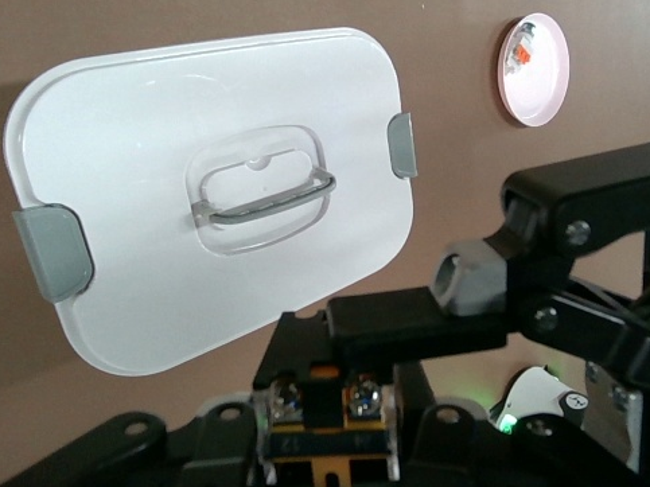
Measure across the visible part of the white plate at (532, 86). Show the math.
Real span ≈ 18.1 cm
Opposite edges: (533, 14), (533, 125)
Span in the image = 125 − 14 = 111 px
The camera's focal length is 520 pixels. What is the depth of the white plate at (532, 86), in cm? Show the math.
Distance from the camera = focal length × real span ÷ span in the image = 520 × 18.1 ÷ 111 = 84.8 cm
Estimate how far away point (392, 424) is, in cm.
11.4
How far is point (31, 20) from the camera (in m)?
0.441
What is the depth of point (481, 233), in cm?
85.7
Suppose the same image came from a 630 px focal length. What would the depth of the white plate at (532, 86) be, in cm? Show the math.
Distance from the camera = focal length × real span ÷ span in the image = 630 × 18.1 ÷ 111 = 102.7 cm
